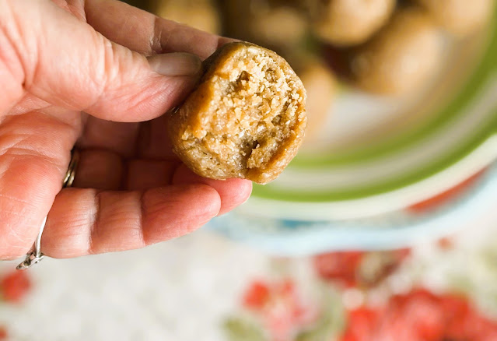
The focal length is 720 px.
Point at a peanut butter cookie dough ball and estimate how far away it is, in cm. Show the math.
Location: (242, 117)
Endpoints: (200, 174), (282, 59)
Apparent size = √((282 - 200)² + (174 - 59)²) = 141 px
Physical size ≈ 3.5 cm
Depth = focal length · physical size / apparent size = 720 · 3.5 / 141 = 17.9 cm
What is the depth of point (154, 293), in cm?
26.6
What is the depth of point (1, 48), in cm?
16.4
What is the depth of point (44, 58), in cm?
16.7
